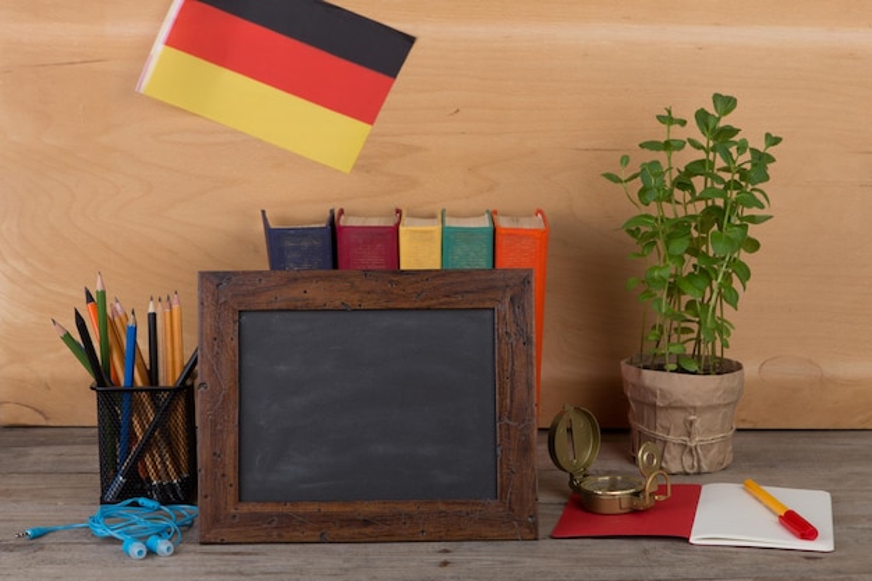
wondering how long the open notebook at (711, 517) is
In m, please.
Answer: ~0.22 m
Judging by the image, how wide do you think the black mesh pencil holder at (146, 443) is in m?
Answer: ~0.08 m
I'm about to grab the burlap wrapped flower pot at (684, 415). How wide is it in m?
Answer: ~0.11 m
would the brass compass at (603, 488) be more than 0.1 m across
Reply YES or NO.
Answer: NO
